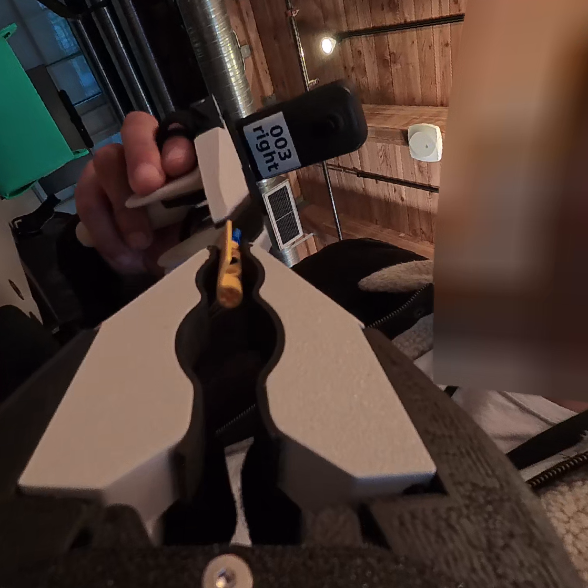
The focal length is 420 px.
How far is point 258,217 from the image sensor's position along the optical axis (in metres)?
0.19

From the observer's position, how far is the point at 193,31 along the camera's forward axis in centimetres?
349.2

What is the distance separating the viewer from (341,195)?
185.07 inches

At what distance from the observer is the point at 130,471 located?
0.206 feet

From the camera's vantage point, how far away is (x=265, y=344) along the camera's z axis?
0.349 feet

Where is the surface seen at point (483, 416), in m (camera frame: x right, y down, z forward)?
(0.134, 0.089, 0.334)

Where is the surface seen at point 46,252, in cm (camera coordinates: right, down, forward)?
(-79.4, -13.5, 124.9)

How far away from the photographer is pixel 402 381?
0.283 ft

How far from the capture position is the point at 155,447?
6.7 centimetres

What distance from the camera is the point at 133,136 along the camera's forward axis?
0.21 m

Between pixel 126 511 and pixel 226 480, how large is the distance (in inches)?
11.41

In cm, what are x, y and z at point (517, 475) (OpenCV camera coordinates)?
(3.4, 2.8, 7.2)

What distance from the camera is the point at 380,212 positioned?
4.37 meters
